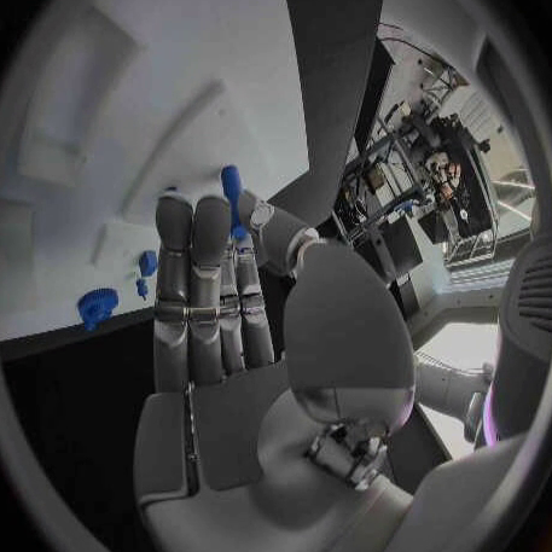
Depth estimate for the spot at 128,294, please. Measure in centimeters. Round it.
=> 19 centimeters
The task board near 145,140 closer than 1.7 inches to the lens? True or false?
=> false
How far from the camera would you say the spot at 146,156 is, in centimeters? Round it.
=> 7 centimeters
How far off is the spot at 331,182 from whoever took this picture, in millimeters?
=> 306 millimeters
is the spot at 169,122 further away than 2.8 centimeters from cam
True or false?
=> true
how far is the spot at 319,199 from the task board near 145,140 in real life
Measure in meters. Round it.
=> 0.36 meters
